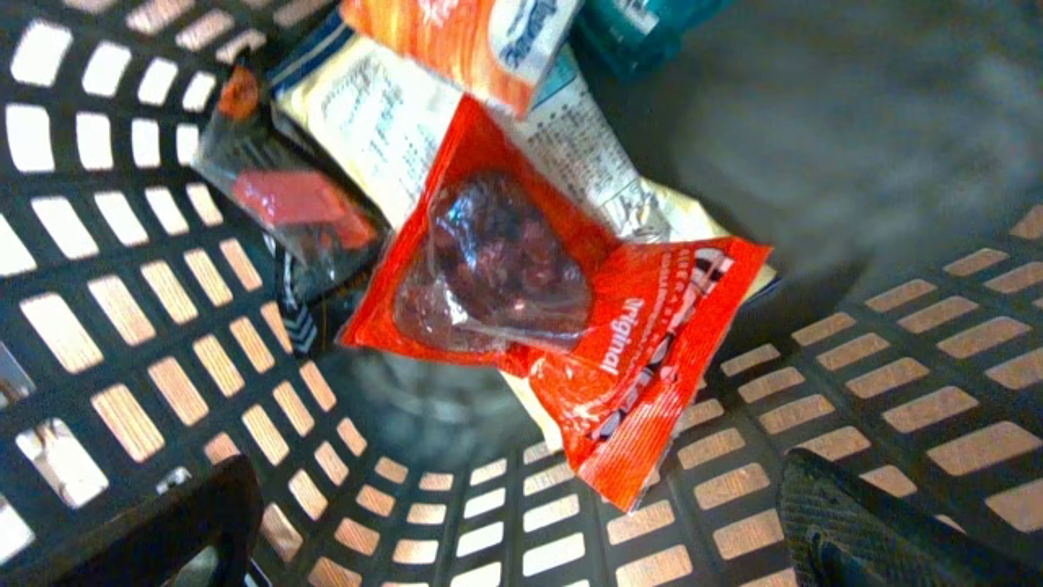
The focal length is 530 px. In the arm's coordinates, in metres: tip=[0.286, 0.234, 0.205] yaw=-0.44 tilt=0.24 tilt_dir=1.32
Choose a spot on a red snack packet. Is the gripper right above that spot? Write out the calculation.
Red snack packet: at (512, 291)
Going straight down, the gripper lands at: (532, 328)
Error right in the image ≈ -0.008 m
Error up in the image ≈ 0.012 m
Image right, in the arm's axes = (cos(yaw), sin(yaw)) = (cos(-0.44), sin(-0.44)) = (0.905, -0.426)
Image up, in the arm's axes = (-sin(yaw), cos(yaw)) = (0.426, 0.905)
Move = error right * image right + error up * image up = -0.008 * (0.905, -0.426) + 0.012 * (0.426, 0.905) = (-0.002, 0.014) m
New position = tip + move = (0.286, 0.234) + (-0.002, 0.014) = (0.284, 0.248) m
Length of the move = sqrt((-0.002)^2 + 0.014^2) = 0.014 m
Lined up (within 0.02 m)? 0.014 < 0.02, so yes
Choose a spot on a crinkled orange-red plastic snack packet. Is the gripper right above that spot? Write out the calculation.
Crinkled orange-red plastic snack packet: at (486, 41)
Going straight down, the gripper lands at: (532, 328)
Error right in the image ≈ -0.018 m
Error up in the image ≈ 0.099 m
Image right, in the arm's axes = (cos(yaw), sin(yaw)) = (cos(-0.44), sin(-0.44)) = (0.905, -0.426)
Image up, in the arm's axes = (-sin(yaw), cos(yaw)) = (0.426, 0.905)
Move = error right * image right + error up * image up = -0.018 * (0.905, -0.426) + 0.099 * (0.426, 0.905) = (0.026, 0.097) m
New position = tip + move = (0.286, 0.234) + (0.026, 0.097) = (0.312, 0.331) m
Length of the move = sqrt(0.026^2 + 0.097^2) = 0.100 m
Lined up (within 0.02 m)? 0.100 >= 0.02, so no
